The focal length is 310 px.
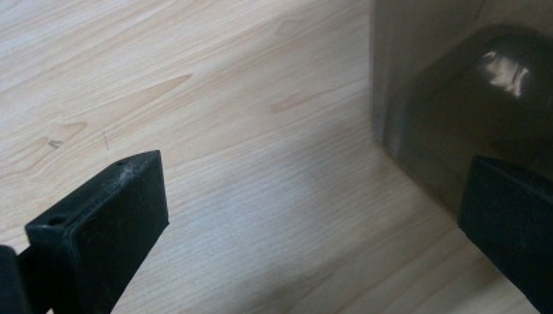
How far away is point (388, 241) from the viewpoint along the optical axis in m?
0.137

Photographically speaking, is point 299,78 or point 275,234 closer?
point 275,234

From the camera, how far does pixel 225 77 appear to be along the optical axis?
0.195 meters

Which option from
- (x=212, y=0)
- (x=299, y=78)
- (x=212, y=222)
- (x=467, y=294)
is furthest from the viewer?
(x=212, y=0)

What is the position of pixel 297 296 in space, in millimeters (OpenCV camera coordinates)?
(9, 60, 133)

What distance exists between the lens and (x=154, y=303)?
0.141 meters

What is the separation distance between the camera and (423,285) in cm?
12.7

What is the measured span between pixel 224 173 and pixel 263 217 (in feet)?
0.109

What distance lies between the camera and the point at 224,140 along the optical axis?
174 millimetres

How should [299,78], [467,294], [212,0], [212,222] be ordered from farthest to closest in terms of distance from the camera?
1. [212,0]
2. [299,78]
3. [212,222]
4. [467,294]

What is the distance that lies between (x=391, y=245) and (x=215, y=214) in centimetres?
8.5

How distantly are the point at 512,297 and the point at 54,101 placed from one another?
0.908 feet

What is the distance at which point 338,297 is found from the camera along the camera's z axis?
130 mm

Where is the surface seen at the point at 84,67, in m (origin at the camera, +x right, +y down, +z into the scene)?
(-0.137, -0.064, 0.220)

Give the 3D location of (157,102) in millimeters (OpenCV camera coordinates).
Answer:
(-75, -34, 194)

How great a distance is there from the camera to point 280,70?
0.191m

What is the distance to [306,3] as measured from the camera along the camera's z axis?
21.5 centimetres

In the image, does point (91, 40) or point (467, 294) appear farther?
point (91, 40)

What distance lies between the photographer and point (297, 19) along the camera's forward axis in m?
0.210

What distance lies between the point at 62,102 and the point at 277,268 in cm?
18.1

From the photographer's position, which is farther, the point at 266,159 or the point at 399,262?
the point at 266,159

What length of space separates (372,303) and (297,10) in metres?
0.187

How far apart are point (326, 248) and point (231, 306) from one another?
0.049 m
